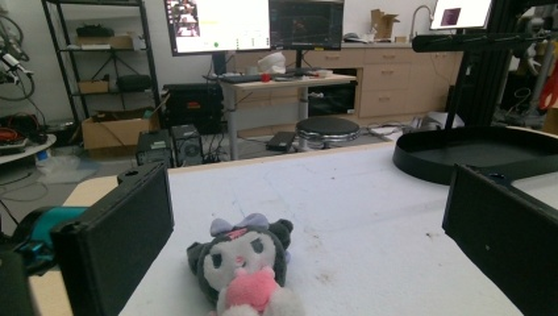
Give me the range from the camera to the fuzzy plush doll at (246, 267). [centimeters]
18.3
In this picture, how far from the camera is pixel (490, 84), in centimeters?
208.1
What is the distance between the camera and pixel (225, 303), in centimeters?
15.9
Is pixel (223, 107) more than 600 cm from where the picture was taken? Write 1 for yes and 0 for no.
0
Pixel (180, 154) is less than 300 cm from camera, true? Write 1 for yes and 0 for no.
1
